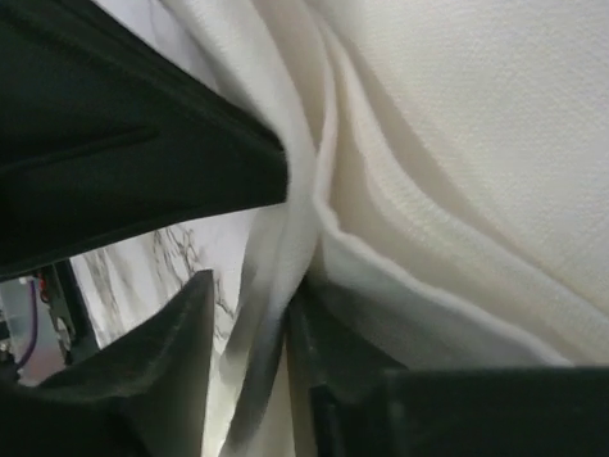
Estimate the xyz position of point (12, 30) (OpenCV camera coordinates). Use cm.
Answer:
(-5.6, -3.8, 9.1)

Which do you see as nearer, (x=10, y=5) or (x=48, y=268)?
(x=10, y=5)

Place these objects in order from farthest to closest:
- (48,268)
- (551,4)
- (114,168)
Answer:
(48,268) > (114,168) > (551,4)

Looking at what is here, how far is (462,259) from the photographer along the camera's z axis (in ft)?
0.342

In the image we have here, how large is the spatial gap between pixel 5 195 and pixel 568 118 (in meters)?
0.116

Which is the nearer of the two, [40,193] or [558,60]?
[558,60]

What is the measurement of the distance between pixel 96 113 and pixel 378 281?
72mm

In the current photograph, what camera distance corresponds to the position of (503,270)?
9.9 centimetres

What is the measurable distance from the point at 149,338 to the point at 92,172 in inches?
1.67

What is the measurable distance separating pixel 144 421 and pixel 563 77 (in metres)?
0.084

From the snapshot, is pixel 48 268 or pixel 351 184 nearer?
pixel 351 184

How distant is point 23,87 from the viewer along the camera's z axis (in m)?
0.098

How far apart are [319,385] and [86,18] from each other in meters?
0.090

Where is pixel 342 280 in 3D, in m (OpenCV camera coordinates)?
(0.009, 0.012, 0.123)

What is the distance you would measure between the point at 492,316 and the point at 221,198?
0.211 feet

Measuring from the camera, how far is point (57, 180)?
4.35 inches

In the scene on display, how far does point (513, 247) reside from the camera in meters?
0.100

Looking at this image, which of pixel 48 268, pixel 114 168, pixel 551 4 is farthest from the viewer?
pixel 48 268

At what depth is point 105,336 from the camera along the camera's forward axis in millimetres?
352

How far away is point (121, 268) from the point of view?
0.949 ft

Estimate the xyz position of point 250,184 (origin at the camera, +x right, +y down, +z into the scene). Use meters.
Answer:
(-0.013, -0.011, 0.119)

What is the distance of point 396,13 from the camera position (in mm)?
106

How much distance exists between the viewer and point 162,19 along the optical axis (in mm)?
184
